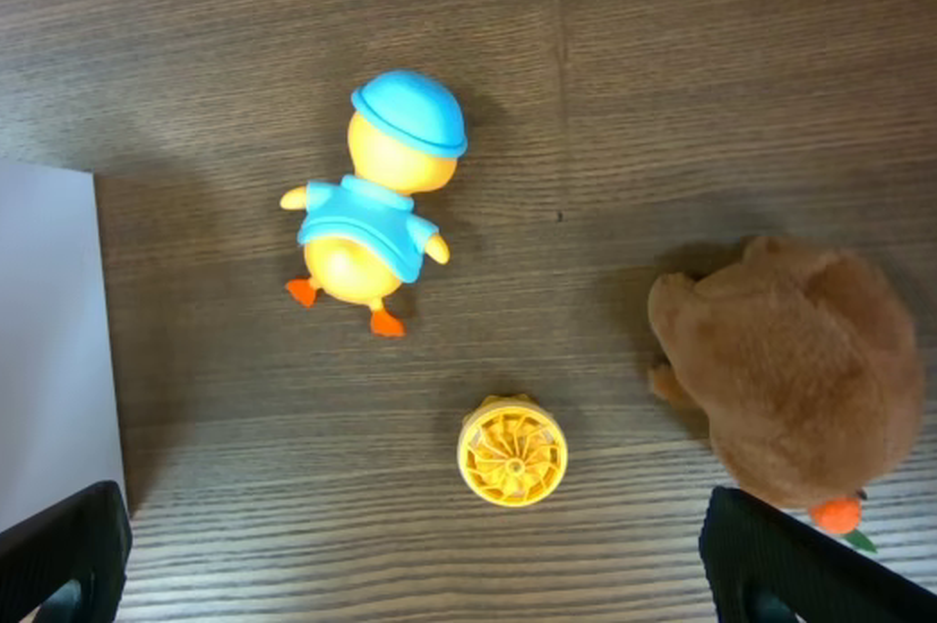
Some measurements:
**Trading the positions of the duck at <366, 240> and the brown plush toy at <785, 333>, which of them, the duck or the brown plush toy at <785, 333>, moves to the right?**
the duck

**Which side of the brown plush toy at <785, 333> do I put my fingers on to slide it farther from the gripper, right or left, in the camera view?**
left

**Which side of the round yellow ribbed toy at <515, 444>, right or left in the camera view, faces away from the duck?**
right

